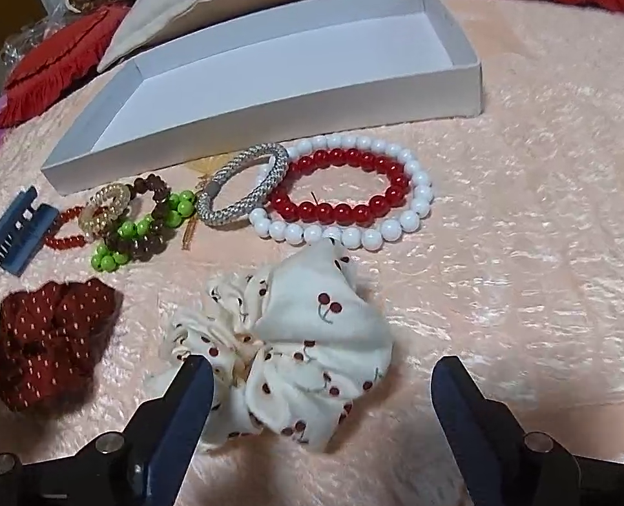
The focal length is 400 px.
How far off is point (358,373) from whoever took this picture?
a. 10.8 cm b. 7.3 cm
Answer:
a
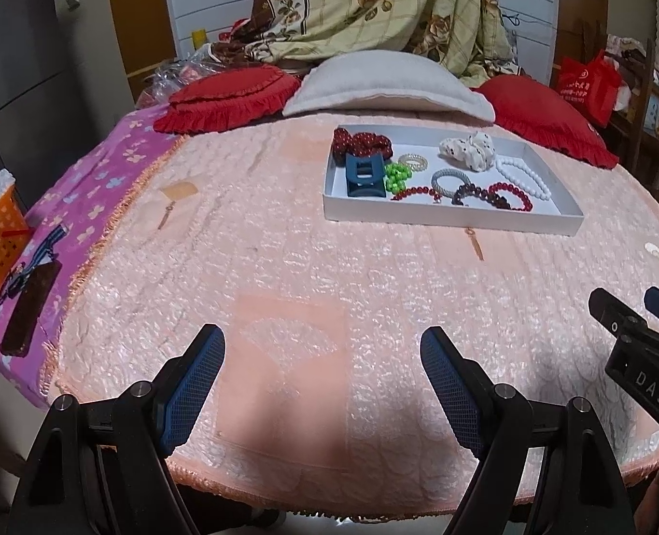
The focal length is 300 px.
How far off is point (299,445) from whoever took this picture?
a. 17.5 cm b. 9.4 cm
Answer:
a
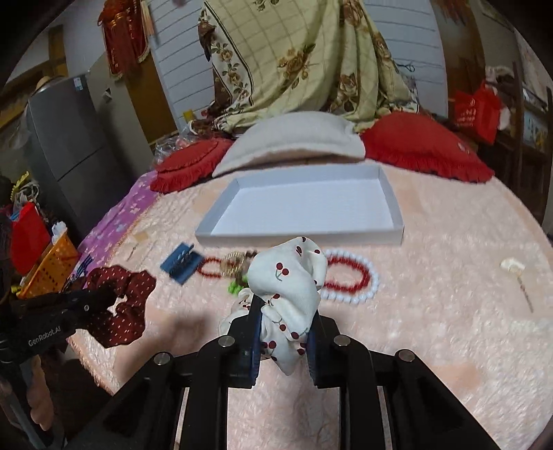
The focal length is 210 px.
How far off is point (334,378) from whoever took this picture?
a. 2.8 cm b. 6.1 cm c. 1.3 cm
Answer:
b
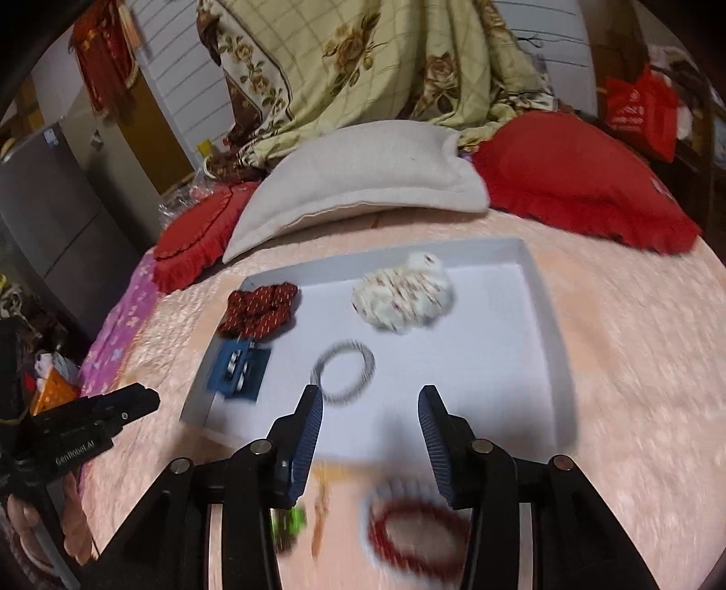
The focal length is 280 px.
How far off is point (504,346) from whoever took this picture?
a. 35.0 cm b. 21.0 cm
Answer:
b
